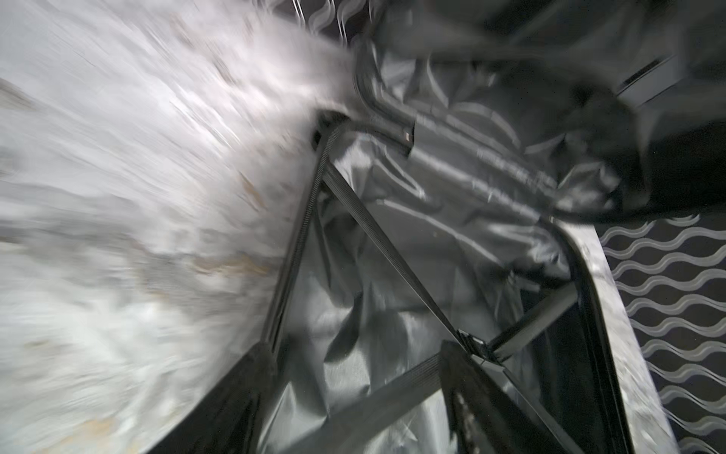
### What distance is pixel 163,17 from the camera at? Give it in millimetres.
314 millimetres

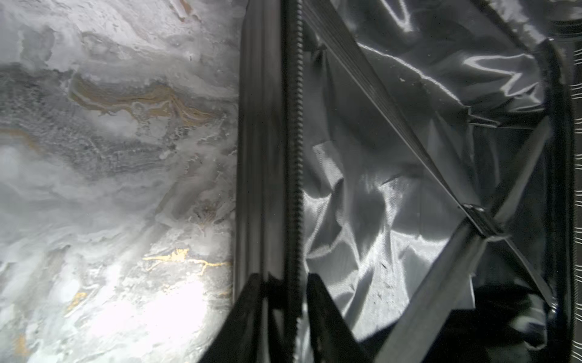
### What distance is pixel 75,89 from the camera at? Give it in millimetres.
117 millimetres

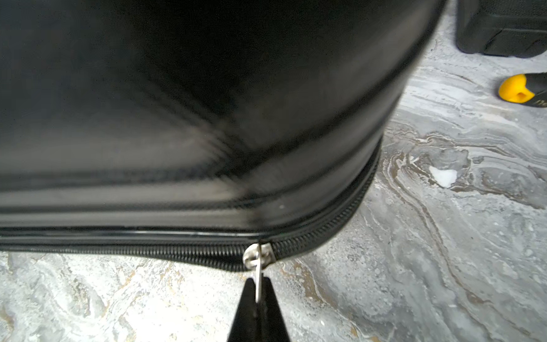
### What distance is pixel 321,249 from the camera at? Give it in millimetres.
188 millimetres

